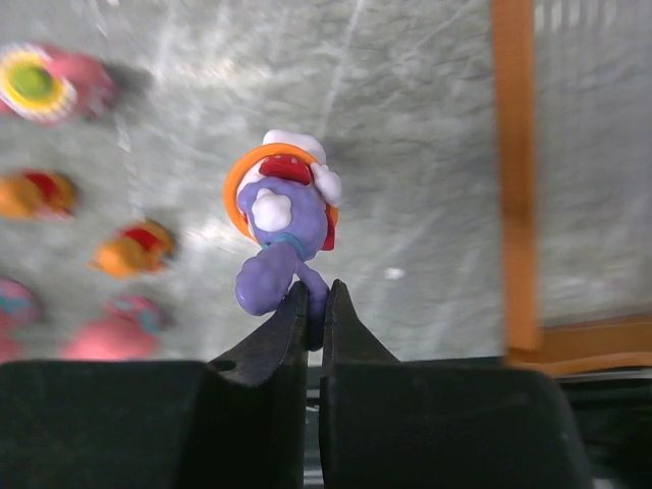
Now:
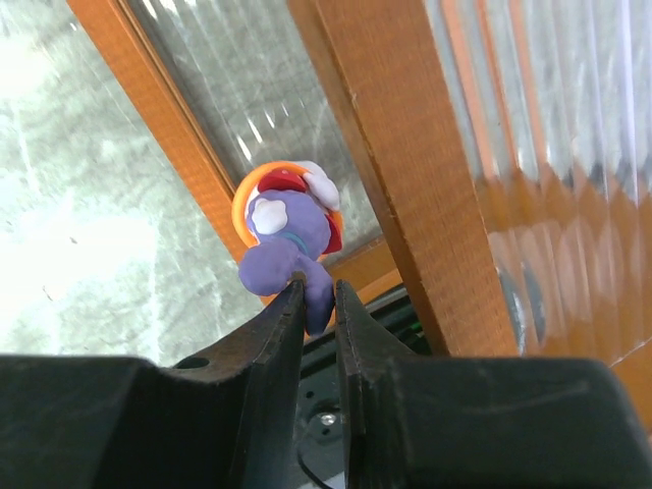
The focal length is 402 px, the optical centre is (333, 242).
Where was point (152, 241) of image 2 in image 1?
[471, 260]
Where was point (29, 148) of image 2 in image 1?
[431, 173]
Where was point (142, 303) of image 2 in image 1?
[441, 302]
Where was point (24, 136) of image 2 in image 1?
[433, 165]
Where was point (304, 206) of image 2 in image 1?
moved
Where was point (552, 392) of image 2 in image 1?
on the gripper
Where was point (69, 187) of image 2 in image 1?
[440, 206]
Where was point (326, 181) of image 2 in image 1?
moved
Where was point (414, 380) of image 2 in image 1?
on the gripper
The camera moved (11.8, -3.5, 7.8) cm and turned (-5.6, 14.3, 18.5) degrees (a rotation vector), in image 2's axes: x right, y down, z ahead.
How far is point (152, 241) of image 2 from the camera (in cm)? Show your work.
Match in image 1: (471, 260)
Lens distortion: small
With the camera's turn undone = (471, 260) rotated by (5.6, -14.3, -18.5) degrees = (360, 194)
Shift in x = 360 − 152 = 208 px
Pixels from centre = 360 − 333 = 27 px
Depth = (focal length × move right − pixels from centre × move ahead) ÷ shift = (402 × 11.8 − 27 × 7.8) ÷ 208 = (4743.6 − 210.6) ÷ 208 = 4533 ÷ 208 = 21.8 cm
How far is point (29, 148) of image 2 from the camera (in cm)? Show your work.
Match in image 1: (431, 173)
Lens distortion: small
With the camera's turn undone = (431, 173) rotated by (5.6, -14.3, -18.5) degrees = (298, 122)
Shift in x = 298 − 29 = 269 px
Pixels from centre = 298 − 333 = -35 px
Depth = (focal length × move right − pixels from centre × move ahead) ÷ shift = (402 × 11.8 − (-35) × 7.8) ÷ 269 = (4743.6 − (-273)) ÷ 269 = 5016.6 ÷ 269 = 18.6 cm
